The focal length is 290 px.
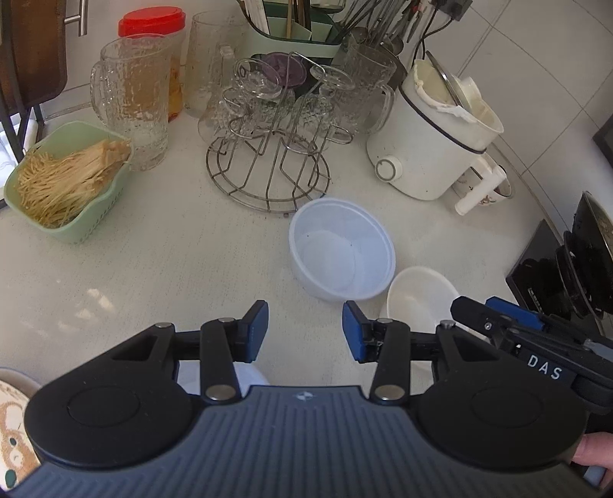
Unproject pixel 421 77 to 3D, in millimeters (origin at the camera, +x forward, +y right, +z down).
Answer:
(329, 159, -227)

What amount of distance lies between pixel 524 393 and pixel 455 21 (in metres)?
0.901

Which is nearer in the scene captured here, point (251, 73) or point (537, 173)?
point (251, 73)

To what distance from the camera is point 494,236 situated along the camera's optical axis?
0.486m

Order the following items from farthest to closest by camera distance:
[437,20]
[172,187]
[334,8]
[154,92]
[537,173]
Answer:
[537,173]
[437,20]
[334,8]
[172,187]
[154,92]

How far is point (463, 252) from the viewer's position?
1.381 feet

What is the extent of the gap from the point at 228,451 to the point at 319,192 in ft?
1.162

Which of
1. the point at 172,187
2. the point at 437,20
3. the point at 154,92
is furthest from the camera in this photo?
the point at 437,20

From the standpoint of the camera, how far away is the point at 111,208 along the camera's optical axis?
26.9 centimetres

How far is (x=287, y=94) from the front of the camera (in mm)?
309

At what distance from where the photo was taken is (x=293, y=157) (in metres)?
0.396

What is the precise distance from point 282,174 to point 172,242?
0.170 metres

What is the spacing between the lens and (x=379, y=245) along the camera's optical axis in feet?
1.052

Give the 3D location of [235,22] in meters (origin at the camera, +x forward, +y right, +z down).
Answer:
(0.310, -0.101, -0.310)

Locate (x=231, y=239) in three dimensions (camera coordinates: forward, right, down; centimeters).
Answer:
(30.2, -8.1, -0.2)

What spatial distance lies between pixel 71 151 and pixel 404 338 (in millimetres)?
372

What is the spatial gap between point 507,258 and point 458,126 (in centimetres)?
31.3

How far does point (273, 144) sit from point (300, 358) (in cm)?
29.0

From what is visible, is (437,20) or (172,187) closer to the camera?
(172,187)

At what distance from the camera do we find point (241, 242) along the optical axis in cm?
30.3

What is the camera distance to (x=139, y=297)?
0.772ft

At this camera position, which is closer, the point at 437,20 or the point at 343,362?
the point at 343,362

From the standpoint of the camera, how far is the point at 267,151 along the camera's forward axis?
15.19 inches
